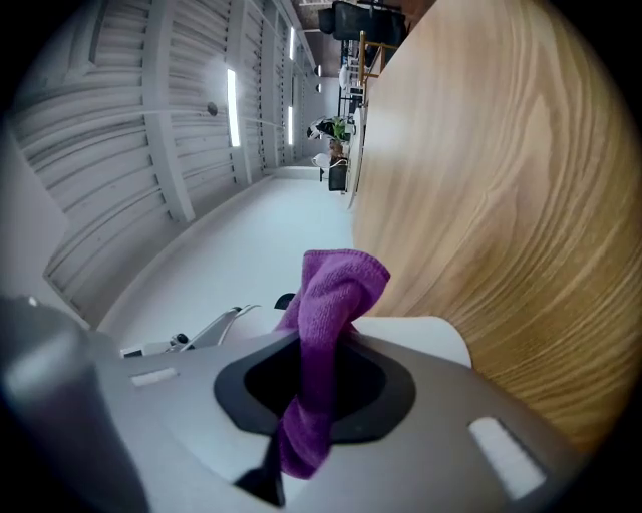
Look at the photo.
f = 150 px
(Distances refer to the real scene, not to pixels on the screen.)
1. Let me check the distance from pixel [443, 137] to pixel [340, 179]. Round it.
Roughly 183 cm.
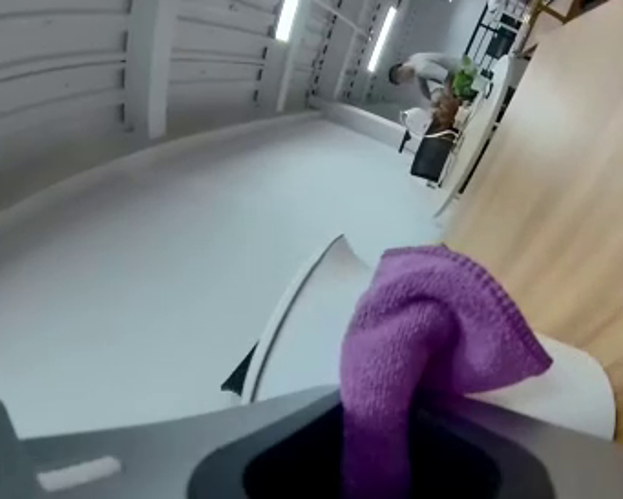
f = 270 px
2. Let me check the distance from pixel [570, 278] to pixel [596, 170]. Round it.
Roughly 17 cm.
